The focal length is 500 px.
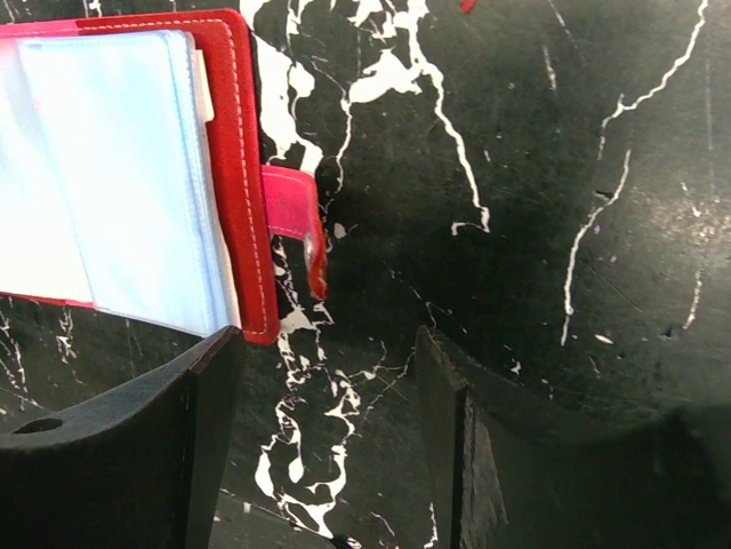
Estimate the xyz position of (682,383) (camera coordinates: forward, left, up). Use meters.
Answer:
(0.132, -0.084, -0.029)

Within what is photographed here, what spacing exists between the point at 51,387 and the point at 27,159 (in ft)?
0.434

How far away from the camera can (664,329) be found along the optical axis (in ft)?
0.421

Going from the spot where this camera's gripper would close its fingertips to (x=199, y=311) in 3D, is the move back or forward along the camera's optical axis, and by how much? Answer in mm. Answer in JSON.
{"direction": "forward", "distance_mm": 19}

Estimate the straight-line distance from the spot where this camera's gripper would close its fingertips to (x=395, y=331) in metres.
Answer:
0.023

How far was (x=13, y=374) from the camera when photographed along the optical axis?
254mm

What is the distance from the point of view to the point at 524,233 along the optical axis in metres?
0.130

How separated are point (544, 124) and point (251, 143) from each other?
79mm

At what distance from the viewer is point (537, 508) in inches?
2.26

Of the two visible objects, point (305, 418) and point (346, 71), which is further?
point (305, 418)

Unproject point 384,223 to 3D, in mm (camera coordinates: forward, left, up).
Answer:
(143, -5, 15)

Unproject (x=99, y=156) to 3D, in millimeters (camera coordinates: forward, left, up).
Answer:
(157, 86, 38)

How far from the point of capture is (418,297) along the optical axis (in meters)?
0.150

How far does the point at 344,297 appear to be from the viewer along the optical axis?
0.159m

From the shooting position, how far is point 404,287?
0.150m

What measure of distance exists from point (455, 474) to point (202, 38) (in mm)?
128

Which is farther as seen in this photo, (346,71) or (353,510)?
(353,510)

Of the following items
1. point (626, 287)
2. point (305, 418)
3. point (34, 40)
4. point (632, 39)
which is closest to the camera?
point (632, 39)

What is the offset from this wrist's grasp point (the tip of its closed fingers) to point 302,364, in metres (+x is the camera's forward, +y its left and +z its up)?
(0.029, 0.011, -0.013)

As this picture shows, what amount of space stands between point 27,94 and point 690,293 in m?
0.202

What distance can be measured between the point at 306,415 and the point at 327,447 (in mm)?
16

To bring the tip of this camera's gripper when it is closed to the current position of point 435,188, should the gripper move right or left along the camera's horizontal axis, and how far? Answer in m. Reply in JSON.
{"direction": "right", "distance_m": 0.031}

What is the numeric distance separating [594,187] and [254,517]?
0.206m

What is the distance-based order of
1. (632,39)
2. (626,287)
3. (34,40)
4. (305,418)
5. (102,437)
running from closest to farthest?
1. (102,437)
2. (632,39)
3. (626,287)
4. (34,40)
5. (305,418)

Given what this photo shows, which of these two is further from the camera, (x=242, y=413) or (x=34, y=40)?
(x=242, y=413)

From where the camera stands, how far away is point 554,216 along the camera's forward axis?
0.126 m

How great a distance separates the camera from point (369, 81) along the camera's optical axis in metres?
0.128
